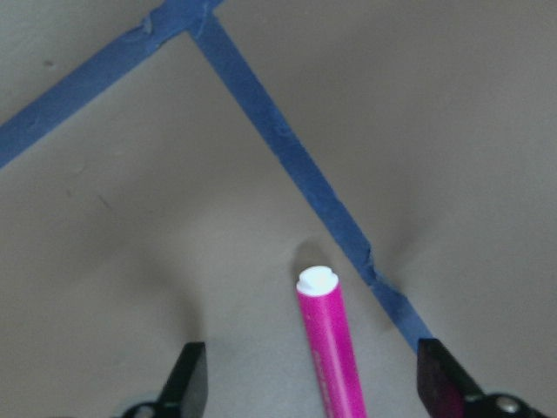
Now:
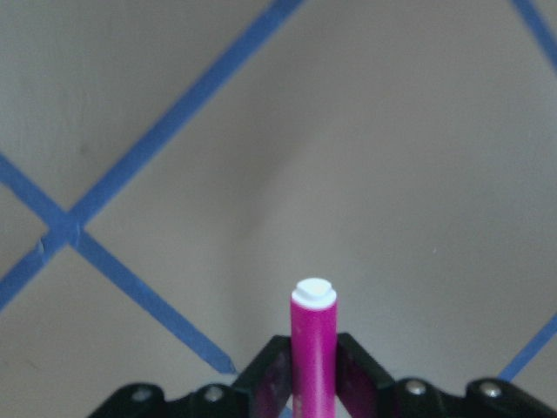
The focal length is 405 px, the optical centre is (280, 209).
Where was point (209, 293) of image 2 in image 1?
[362, 148]
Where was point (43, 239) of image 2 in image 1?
[153, 14]
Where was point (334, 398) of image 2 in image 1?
on the gripper
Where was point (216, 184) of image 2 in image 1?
out of view
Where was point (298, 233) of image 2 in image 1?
[499, 85]
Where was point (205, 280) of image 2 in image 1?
[362, 127]
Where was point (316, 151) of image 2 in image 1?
out of view
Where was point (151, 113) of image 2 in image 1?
out of view
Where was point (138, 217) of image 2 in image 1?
[292, 10]
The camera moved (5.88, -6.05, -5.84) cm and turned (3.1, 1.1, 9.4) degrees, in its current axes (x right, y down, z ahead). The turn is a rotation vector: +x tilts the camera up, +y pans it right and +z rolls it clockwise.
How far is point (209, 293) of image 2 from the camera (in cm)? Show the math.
Match in image 1: (362, 148)
Lens distortion: small
Corrected for the turn = (362, 148) rotated by (-3.1, -1.1, -9.4) degrees = (344, 159)
Shift in x = 344 - 209 = 135 px
Pixels from centre = 344 - 280 = 64 px
Depth = (focal length × move right - pixels from centre × move ahead) / shift = (405 × 5.88 - 64 × (-5.84)) / 135 = (2381.4 - (-373.76)) / 135 = 2755.16 / 135 = 20.4 cm
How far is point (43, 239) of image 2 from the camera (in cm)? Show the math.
Match in image 1: (153, 14)
Lens distortion: small
Corrected for the turn = (153, 14) rotated by (-3.1, -1.1, -9.4) degrees = (119, 62)
Shift in y = 62 - 239 = -177 px
Pixels from centre = 62 - 209 = -147 px
Depth = (focal length × move down - pixels from centre × move ahead) / shift = (405 × (-6.05) - (-147) × (-5.84)) / (-177) = (-2450.25 - 858.48) / (-177) = -3308.73 / (-177) = 18.7 cm
